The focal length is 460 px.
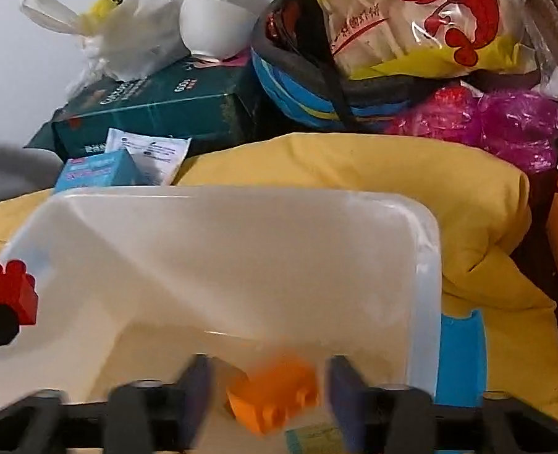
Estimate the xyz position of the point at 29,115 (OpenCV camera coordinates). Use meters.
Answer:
(-0.486, -0.225, 0.795)

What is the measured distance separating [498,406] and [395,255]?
176 millimetres

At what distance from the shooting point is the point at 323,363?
1.049 feet

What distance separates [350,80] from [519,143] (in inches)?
7.19

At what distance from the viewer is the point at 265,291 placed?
315 millimetres

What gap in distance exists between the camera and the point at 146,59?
1.851 feet

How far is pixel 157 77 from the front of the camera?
1.844 ft

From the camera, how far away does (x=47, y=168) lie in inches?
35.06

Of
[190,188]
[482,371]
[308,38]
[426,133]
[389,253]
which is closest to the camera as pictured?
[482,371]

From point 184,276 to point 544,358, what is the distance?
0.886 ft

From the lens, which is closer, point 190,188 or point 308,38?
point 190,188

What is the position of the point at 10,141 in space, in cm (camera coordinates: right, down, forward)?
(-56.5, -18.9, 84.8)

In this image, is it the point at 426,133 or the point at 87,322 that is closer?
the point at 87,322

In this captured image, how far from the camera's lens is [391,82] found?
44.6cm

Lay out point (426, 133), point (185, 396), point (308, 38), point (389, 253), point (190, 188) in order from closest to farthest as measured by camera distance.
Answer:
point (185, 396)
point (389, 253)
point (190, 188)
point (426, 133)
point (308, 38)

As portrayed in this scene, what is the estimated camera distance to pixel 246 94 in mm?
510

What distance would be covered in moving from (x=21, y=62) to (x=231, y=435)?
2.460 ft

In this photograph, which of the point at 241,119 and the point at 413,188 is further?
the point at 241,119

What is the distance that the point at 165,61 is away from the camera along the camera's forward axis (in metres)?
0.575

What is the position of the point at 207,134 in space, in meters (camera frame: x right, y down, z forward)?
(-0.081, -0.105, 0.513)

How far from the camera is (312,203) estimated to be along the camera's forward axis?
10.16 inches

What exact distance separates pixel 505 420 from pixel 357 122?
42.8 centimetres

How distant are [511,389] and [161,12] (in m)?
0.540
